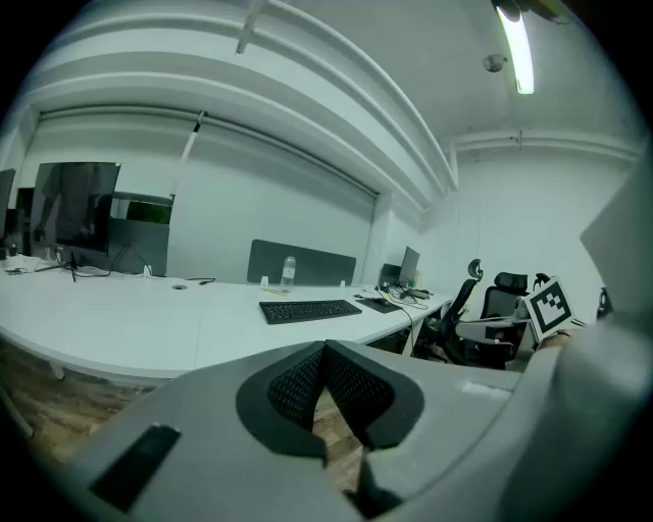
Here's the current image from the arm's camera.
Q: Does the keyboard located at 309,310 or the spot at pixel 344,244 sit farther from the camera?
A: the spot at pixel 344,244
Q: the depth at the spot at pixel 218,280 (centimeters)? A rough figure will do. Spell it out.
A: eighty-eight centimetres
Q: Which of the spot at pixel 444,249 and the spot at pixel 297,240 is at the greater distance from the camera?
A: the spot at pixel 444,249
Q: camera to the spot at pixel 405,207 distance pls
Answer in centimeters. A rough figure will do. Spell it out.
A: one hundred seventy centimetres
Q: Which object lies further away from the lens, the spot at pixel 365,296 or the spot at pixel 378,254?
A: the spot at pixel 378,254
